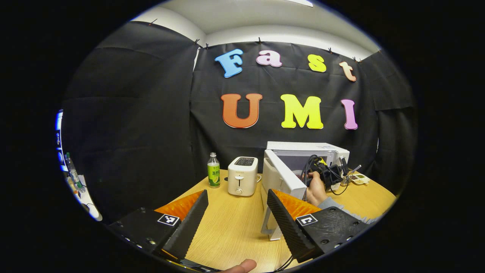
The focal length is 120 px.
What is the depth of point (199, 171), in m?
0.916
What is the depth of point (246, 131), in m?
0.857
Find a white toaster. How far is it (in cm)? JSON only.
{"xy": [243, 166], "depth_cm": 50.2}
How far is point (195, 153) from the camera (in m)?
0.883
